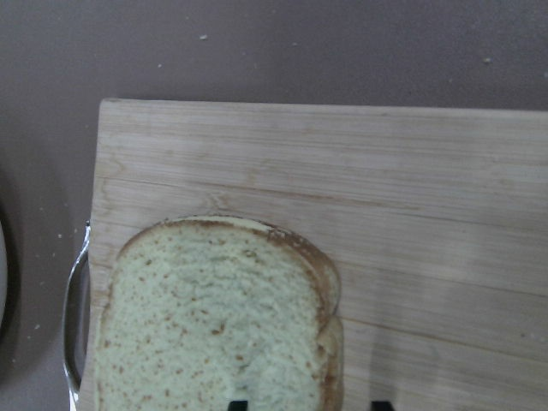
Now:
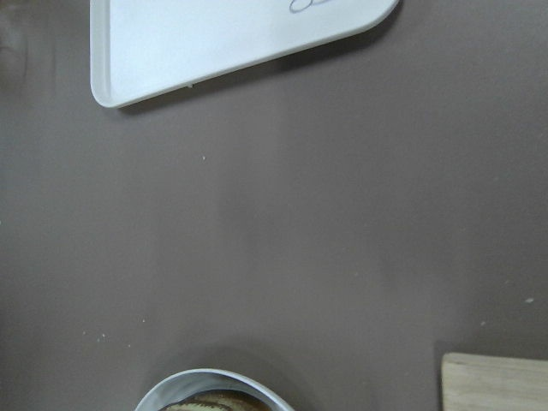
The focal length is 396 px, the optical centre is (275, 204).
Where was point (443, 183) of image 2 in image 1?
out of view
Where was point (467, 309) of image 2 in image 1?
[145, 51]
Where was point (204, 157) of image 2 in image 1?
out of view
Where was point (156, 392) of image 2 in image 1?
out of view
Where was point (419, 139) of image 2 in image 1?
out of view
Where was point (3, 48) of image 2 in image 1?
out of view
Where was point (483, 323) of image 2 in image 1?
[156, 66]
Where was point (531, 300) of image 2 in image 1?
[200, 37]
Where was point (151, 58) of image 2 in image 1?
out of view
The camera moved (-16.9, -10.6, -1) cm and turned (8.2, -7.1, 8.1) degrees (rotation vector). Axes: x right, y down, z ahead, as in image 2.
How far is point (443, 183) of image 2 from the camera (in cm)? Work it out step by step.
In image 1: out of view, so can't triangulate
Depth: about 25.3 cm
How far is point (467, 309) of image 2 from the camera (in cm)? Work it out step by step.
In image 1: (145, 51)
Lens distortion: small
Corrected for the turn = (145, 51) rotated by (-8.2, 7.1, -8.1) degrees = (187, 132)
Disparity in x = 187 - 467 = -280 px
Pixels from centre = 187 - 275 = -88 px
Depth = (focal length * move right - pixels from centre * move ahead) / disparity = (396 * (-16.9) - (-88) * (-1)) / (-280) = (-6692.4 - 88) / (-280) = -6780.4 / (-280) = 24.2 cm
